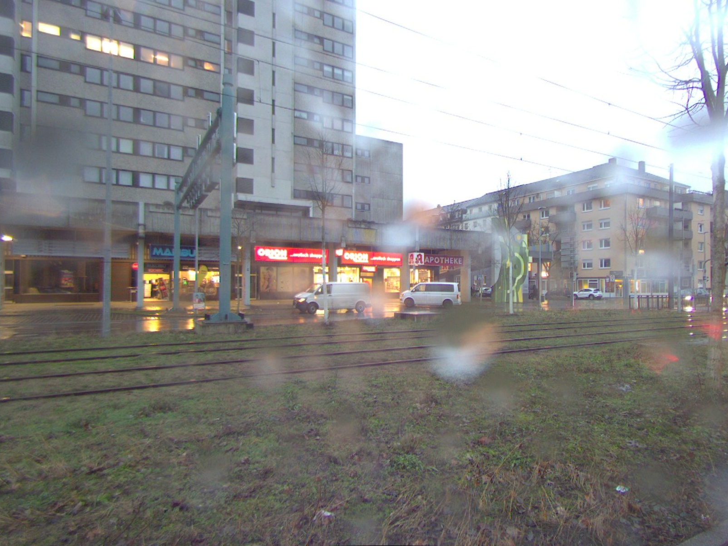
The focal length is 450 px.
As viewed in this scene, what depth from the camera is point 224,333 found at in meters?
11.8

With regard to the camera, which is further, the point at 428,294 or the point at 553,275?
the point at 553,275

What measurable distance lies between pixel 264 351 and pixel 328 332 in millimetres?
3539

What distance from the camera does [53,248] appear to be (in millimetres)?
29313

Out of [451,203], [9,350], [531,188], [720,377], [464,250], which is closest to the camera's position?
[720,377]

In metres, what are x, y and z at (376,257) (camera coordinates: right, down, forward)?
(1.13, -1.30, 39.62)

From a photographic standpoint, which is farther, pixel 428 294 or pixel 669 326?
pixel 428 294

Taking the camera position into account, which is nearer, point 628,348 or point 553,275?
point 628,348

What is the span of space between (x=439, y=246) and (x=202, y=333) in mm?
38413

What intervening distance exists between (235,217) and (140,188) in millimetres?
18823

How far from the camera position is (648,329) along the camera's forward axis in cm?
1305

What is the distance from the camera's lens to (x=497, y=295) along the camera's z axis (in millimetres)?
44688

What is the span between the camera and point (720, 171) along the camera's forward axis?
206 inches

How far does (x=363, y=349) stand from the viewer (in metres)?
9.02

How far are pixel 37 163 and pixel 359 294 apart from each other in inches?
1164

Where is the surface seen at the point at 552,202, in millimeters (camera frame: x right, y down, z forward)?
(30374, -10890, 70567)

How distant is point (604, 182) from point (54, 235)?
66.0 meters

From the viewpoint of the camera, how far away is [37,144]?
126 ft

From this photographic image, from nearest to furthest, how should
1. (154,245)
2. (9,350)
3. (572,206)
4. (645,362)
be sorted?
1. (645,362)
2. (9,350)
3. (154,245)
4. (572,206)

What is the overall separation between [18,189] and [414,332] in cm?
3434

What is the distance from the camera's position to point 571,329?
13213 millimetres

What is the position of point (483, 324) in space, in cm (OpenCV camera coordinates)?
(400, 163, 1469)

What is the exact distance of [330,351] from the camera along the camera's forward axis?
885 cm
